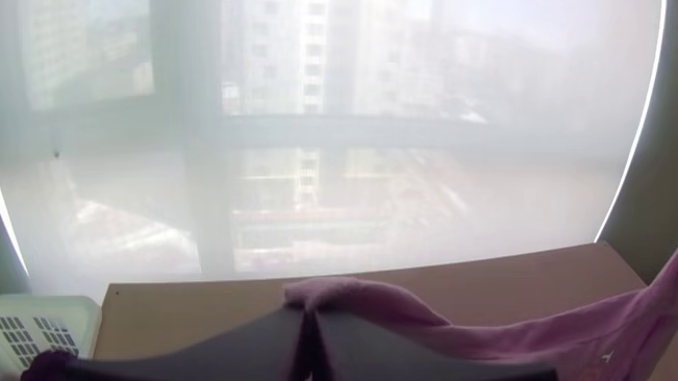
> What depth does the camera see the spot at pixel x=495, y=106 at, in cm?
Approximately 78 cm
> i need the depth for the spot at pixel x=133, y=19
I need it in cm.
Approximately 54 cm
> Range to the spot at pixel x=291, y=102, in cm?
Approximately 69 cm
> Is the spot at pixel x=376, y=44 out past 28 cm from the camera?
Yep
